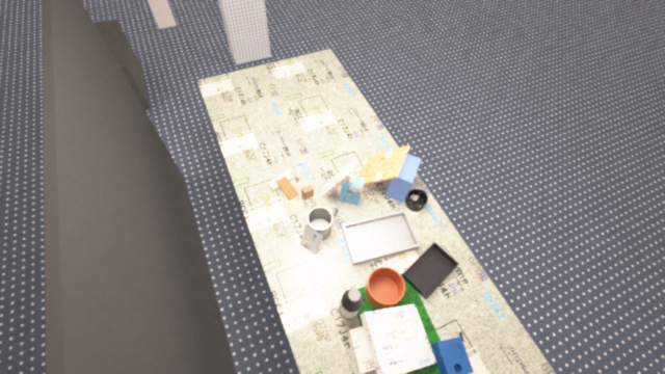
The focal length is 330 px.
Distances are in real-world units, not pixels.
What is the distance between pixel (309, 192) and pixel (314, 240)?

0.185m

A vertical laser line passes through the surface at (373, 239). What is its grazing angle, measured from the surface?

90 degrees

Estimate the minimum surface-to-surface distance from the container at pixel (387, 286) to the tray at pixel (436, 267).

0.028m

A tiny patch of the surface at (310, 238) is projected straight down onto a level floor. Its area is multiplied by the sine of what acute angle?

20 degrees

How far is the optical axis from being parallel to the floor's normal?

32 degrees

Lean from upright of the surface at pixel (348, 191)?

1 degree

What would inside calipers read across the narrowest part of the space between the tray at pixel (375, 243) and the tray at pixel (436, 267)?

0.021m

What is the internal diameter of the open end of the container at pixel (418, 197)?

0.068m

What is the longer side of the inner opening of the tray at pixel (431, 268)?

0.150m

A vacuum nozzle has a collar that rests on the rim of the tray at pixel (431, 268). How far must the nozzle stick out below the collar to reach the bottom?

0.021m

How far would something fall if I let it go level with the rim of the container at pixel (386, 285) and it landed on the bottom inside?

0.067m

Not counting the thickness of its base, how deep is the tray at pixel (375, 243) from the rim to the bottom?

0.024m

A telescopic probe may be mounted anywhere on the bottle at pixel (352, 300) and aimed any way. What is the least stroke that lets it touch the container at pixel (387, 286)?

0.035m

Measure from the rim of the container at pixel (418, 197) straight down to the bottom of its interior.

0.040m

